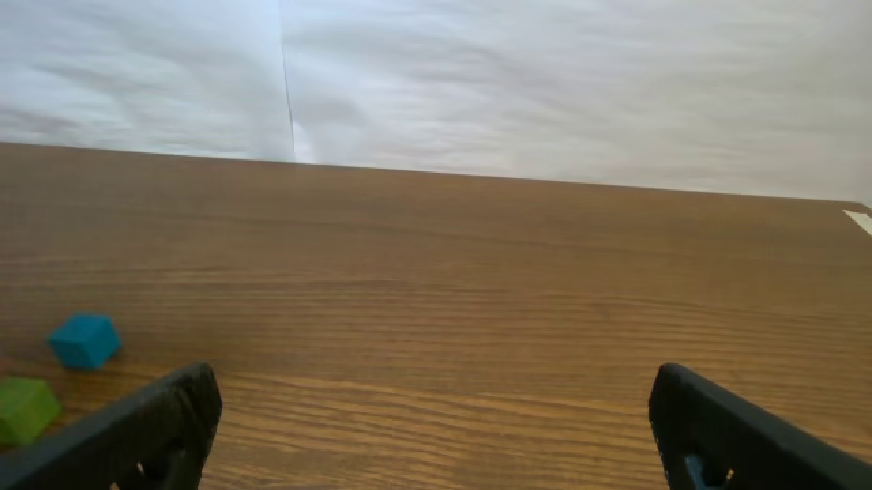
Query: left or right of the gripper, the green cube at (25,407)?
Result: left
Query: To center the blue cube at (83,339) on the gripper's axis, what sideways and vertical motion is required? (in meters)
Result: 0.243 left; 0.124 down
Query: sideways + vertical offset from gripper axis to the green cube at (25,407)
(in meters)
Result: 0.237 left; 0.127 down
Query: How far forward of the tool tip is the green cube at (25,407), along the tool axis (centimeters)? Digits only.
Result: 10.4
